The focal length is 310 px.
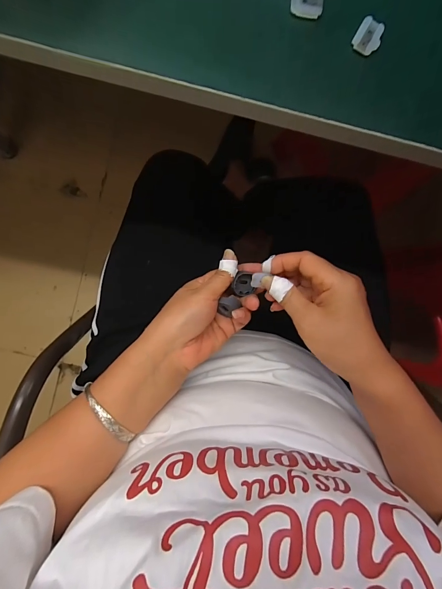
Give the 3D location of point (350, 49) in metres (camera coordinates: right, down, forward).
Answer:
(0.090, -0.170, 0.212)

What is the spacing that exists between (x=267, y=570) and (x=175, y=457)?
88mm

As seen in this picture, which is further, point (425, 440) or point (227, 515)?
point (425, 440)

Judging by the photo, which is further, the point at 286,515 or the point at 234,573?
the point at 286,515

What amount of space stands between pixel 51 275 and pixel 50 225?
0.500 feet

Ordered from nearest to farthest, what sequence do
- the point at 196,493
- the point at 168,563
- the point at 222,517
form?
1. the point at 168,563
2. the point at 222,517
3. the point at 196,493

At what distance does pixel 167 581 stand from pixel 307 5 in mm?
348

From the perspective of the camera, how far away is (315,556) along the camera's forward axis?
6.93 inches

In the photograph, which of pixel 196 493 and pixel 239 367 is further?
pixel 239 367

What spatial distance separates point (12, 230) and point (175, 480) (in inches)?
37.56

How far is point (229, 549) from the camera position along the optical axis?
0.164m

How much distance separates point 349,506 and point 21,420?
1.082 ft

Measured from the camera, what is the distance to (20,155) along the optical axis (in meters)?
0.869

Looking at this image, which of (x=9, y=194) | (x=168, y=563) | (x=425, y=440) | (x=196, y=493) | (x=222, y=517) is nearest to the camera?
(x=168, y=563)

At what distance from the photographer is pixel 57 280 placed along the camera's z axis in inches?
37.26

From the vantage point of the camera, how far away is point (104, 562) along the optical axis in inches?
6.63

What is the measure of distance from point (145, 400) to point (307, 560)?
0.538ft

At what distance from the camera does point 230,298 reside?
1.023ft

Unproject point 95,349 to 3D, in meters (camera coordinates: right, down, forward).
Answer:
(-0.179, 0.079, 0.438)

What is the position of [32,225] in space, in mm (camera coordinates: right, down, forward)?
(-562, -205, 914)

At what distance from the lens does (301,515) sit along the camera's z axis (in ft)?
0.606

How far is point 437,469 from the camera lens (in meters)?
0.264

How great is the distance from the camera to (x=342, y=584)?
0.168 metres
